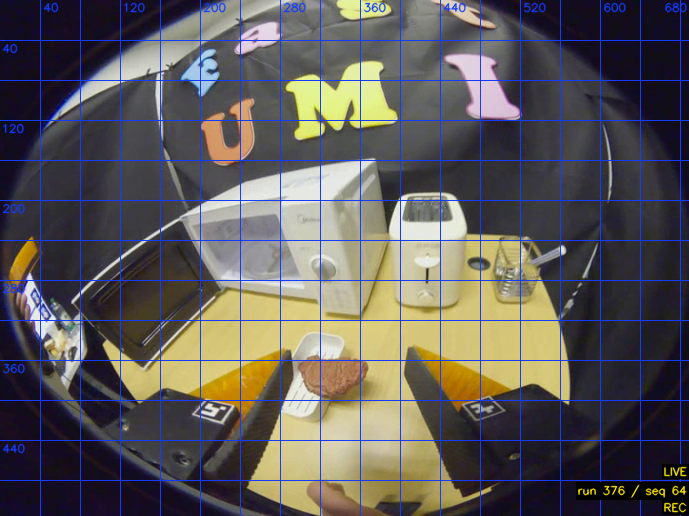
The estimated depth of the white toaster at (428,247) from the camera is 13.3 in.
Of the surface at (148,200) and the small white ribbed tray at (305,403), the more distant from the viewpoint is the surface at (148,200).
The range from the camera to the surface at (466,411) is 2.4 in.
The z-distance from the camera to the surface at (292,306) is 18.7 in.
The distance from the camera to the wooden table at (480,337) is 12.5 in.
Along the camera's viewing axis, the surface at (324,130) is 25.3 in out.
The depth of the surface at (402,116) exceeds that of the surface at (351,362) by 11.2 in.
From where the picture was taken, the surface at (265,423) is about 2.9 in away.
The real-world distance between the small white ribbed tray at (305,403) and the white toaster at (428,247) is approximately 12.7 in.
